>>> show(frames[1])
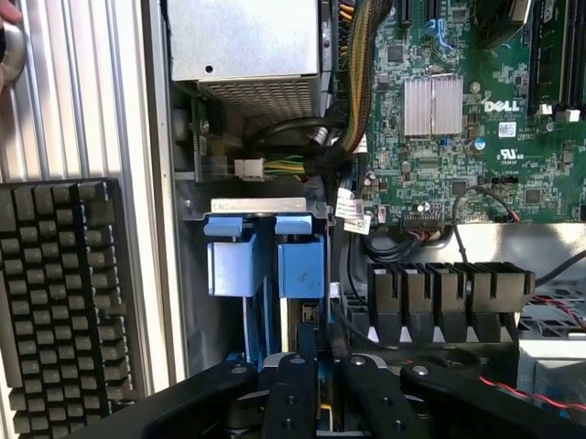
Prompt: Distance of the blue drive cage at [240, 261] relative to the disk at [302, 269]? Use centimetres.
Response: ~3.0cm

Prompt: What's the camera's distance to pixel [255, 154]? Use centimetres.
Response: ~23.0cm

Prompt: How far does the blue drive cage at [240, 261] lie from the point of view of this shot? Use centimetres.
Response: ~17.2cm

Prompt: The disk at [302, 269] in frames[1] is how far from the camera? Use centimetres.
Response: ~17.1cm

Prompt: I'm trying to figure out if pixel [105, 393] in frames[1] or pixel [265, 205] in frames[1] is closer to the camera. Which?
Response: pixel [265, 205] in frames[1]

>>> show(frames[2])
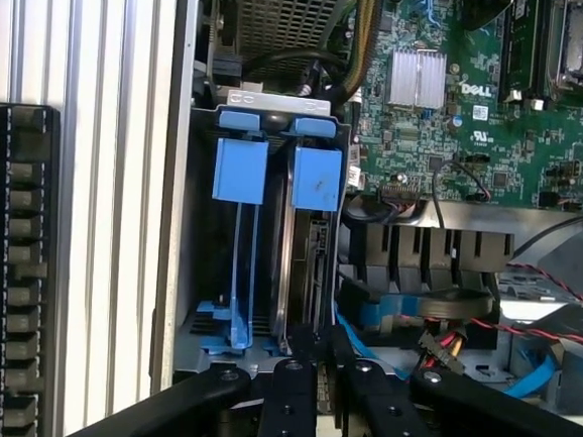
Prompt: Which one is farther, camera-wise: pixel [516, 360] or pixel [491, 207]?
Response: pixel [491, 207]

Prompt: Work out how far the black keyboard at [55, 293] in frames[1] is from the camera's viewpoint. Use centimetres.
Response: ~32.1cm

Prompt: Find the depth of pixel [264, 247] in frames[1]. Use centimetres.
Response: ~19.5cm

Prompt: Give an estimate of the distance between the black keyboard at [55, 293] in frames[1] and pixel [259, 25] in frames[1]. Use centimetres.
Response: ~30.2cm

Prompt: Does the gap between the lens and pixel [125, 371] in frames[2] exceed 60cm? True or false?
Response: false

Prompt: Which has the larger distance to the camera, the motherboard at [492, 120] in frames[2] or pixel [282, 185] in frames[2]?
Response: the motherboard at [492, 120] in frames[2]

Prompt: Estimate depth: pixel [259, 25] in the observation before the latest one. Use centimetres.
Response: ~14.8cm

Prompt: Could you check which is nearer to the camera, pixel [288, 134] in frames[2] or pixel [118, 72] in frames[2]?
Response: pixel [288, 134] in frames[2]

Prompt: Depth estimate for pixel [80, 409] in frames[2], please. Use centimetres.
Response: ~32.2cm

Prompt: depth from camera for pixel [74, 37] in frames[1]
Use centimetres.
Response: ~32.5cm

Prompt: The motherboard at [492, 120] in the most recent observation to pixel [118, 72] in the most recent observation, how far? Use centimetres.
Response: ~30.9cm

